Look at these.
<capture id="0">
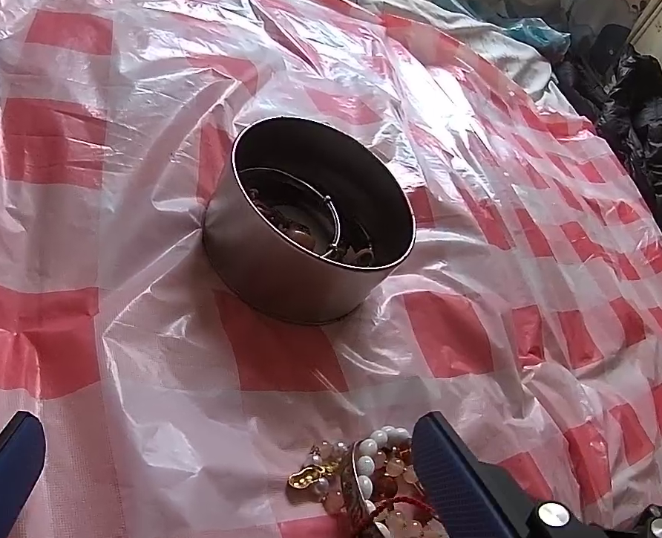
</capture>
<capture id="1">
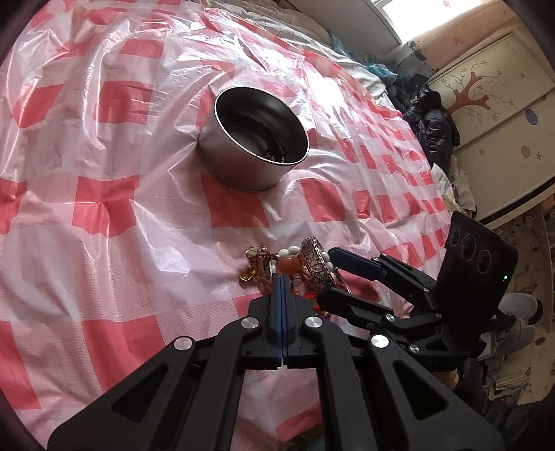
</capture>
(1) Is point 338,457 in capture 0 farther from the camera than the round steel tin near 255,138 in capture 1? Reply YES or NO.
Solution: NO.
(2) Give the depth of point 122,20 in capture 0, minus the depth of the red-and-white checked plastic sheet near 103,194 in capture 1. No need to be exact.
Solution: 6 inches.
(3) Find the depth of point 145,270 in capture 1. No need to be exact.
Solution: 4 inches.
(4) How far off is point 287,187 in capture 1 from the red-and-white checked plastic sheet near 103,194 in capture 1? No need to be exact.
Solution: 7 inches.
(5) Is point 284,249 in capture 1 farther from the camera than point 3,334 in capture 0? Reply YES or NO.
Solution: YES.
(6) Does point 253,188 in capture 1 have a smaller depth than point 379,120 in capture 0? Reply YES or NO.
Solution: YES.
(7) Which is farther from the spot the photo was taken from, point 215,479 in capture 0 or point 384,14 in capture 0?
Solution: Point 384,14 in capture 0.
